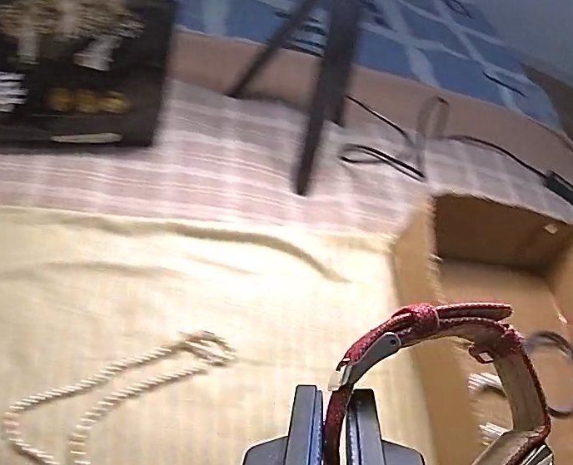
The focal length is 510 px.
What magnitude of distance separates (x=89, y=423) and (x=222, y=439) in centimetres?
7.2

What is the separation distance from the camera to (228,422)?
262mm

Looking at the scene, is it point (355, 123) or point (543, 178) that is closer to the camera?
point (355, 123)

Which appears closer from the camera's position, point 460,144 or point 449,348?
point 449,348

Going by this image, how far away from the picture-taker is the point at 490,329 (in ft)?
0.393

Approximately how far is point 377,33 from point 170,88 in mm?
380

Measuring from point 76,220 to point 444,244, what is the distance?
265mm

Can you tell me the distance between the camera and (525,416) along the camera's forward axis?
0.388 ft

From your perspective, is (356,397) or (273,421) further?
(273,421)

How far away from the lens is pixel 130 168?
1.197ft

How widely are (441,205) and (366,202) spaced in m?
0.079

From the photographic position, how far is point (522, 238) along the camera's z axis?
385 millimetres

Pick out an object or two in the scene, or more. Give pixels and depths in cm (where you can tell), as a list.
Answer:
- wristwatch [510, 383]: 12.2 cm
- pearl necklace [94, 404]
- black printed bag [20, 51]: 29.7 cm
- cardboard box [416, 279]: 31.4 cm

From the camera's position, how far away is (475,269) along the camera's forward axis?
1.280ft

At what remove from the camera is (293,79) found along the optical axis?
1.659 feet

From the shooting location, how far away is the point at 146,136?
1.224 feet

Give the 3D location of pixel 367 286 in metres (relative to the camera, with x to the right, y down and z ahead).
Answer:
(0.056, 0.037, 0.353)

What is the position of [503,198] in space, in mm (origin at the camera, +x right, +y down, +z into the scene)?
(217, -37, 484)
